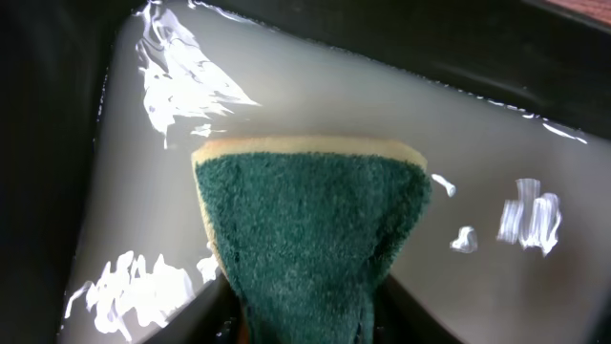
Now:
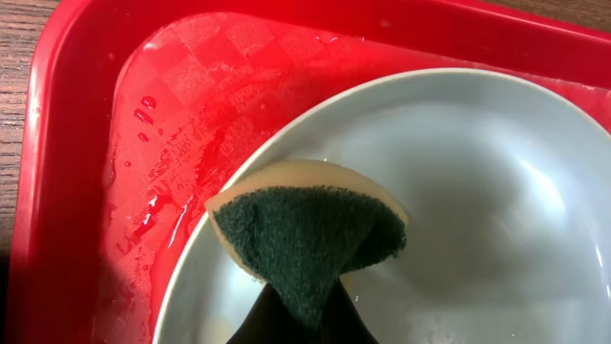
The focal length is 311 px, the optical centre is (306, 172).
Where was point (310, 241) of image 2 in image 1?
moved
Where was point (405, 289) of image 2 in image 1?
out of view
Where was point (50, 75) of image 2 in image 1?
out of view
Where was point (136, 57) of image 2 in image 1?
out of view
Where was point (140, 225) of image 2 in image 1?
out of view
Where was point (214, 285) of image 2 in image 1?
out of view
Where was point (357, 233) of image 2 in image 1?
moved
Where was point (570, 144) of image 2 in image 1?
out of view
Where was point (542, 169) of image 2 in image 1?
out of view
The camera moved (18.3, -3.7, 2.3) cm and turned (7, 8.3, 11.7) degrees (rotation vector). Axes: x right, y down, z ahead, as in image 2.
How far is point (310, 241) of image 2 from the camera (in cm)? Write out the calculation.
Same point in image 1: it moved, so can't triangulate
Depth by eye ≈ 7.5 cm
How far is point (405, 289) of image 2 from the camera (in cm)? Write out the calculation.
Same point in image 1: out of view, so can't triangulate
Depth by eye ≈ 11.3 cm
